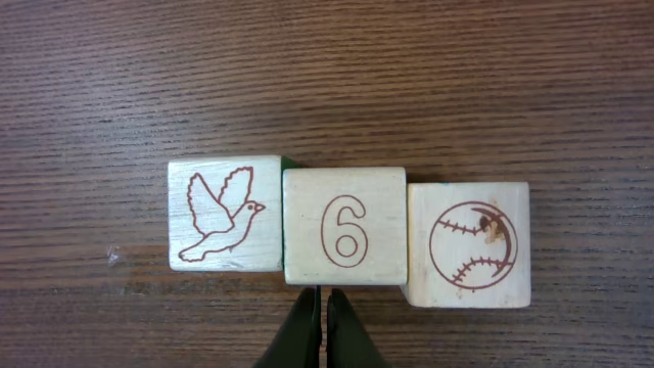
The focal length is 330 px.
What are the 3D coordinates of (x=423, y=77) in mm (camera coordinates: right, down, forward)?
(33, -35, 111)

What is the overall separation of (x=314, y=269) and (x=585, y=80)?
105 millimetres

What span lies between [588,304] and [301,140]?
4.22 inches

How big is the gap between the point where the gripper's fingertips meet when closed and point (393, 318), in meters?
0.031

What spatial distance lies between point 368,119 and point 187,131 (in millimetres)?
64

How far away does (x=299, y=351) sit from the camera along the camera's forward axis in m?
0.060

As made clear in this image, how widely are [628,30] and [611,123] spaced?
0.030 meters

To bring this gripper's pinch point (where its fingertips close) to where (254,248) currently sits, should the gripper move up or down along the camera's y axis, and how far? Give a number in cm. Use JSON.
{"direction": "up", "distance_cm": 1.8}

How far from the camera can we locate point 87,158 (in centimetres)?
12.2

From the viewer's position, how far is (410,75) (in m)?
0.112

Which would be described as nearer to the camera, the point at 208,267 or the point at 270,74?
the point at 208,267

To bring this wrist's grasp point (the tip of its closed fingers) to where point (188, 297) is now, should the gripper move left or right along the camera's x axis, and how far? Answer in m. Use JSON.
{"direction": "left", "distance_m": 0.048}

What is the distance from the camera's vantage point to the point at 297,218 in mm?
82

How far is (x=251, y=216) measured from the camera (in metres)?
0.083

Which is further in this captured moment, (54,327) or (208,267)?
(54,327)

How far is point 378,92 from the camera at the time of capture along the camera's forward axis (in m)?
0.112

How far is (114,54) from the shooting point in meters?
0.122

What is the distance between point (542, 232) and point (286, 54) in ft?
0.341

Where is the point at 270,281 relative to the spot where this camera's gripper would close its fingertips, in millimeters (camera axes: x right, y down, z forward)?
(-18, -1, 20)

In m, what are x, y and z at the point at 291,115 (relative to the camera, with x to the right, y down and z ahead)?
(-0.011, -0.023, 0.115)

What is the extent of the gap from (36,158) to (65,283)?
0.159ft

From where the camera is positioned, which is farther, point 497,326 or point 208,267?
point 497,326

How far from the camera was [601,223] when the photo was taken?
10.5 centimetres

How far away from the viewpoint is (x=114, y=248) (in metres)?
0.121

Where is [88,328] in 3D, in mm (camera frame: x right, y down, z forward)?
(-87, 54, 122)
